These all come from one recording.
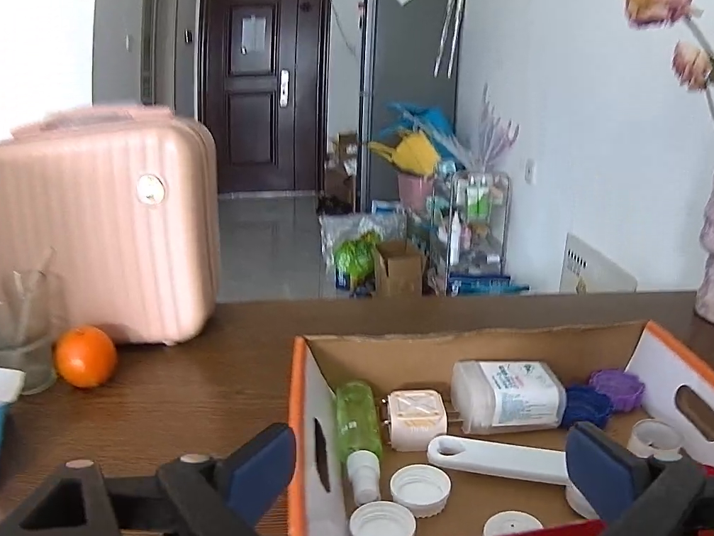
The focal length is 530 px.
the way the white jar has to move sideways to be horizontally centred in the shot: left.
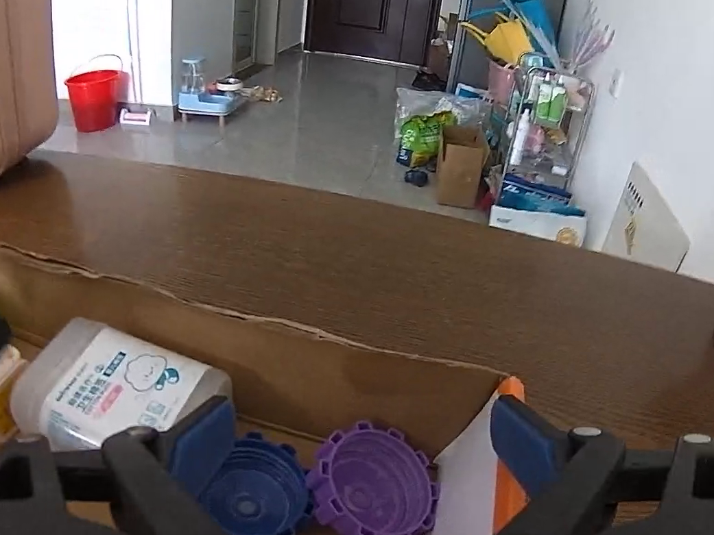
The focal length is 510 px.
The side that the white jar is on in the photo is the left.
